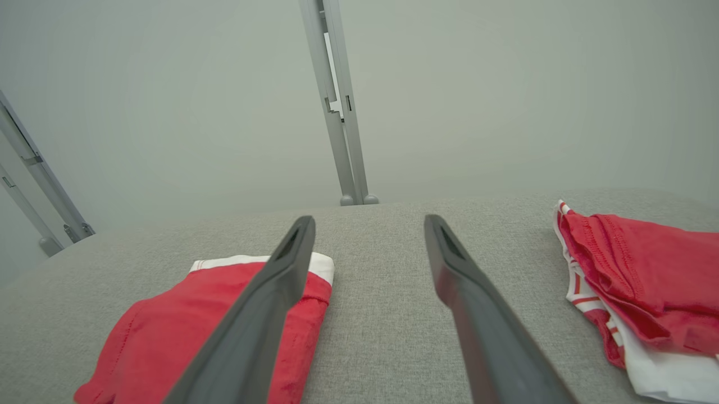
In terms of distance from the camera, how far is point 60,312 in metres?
0.320

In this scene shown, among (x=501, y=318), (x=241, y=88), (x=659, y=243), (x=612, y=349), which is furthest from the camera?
(x=241, y=88)

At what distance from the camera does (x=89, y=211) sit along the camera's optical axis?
980 millimetres

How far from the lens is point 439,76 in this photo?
0.606 meters

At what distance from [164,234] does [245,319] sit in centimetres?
51.0

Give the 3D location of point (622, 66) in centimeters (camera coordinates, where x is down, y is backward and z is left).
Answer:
(-27.5, -54.1, -54.2)

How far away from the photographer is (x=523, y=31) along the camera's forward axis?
54.3cm

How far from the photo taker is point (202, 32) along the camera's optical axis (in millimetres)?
646

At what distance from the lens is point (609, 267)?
208mm

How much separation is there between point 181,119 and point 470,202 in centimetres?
77.5

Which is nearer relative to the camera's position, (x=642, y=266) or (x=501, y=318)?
(x=501, y=318)

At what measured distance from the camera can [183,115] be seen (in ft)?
2.458

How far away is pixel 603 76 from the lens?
55.5 cm

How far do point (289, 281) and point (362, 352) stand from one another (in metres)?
0.167

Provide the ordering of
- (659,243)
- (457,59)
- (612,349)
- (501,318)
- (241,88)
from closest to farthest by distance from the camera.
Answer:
(501,318) < (612,349) < (659,243) < (457,59) < (241,88)

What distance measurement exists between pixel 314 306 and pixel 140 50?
0.839 metres

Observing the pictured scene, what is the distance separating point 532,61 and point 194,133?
0.854m

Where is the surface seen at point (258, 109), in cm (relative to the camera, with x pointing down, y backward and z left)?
(-23.4, -71.2, 25.8)

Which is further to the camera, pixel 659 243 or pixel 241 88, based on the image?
pixel 241 88

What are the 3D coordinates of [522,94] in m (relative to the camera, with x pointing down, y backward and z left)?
(-0.231, -0.597, -0.358)

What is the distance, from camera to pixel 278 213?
0.477 m

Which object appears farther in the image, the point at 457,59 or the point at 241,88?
the point at 241,88

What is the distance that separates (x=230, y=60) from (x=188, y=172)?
36.9 cm
